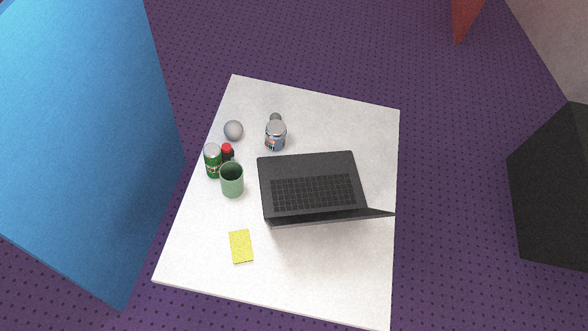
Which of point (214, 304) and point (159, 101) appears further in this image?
point (214, 304)

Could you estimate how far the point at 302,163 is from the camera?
1230 mm

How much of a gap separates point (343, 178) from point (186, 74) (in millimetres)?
1614

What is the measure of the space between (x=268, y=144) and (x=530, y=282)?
162.8cm

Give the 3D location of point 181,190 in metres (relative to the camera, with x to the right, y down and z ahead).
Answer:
(-0.603, 0.132, 1.986)

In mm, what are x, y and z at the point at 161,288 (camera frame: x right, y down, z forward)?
(-615, 570, 1716)

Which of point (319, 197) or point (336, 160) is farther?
point (336, 160)

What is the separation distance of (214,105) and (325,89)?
737mm

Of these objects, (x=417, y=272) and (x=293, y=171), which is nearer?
(x=293, y=171)

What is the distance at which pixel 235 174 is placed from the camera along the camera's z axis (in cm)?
115.4

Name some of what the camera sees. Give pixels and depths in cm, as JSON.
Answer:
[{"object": "sponge", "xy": [241, 246], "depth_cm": 104.9}, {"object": "laptop", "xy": [312, 190], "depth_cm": 118.3}, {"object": "jar", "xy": [275, 135], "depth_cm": 117.8}, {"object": "mug", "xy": [231, 174], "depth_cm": 115.6}]

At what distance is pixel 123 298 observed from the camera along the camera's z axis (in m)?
1.62

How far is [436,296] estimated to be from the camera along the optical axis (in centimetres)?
182.9

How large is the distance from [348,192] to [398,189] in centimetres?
102.8

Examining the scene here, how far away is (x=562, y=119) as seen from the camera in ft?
6.18

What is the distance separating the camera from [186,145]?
2.14 m

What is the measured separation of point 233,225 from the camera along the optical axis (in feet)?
3.63

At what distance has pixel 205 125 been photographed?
7.292ft
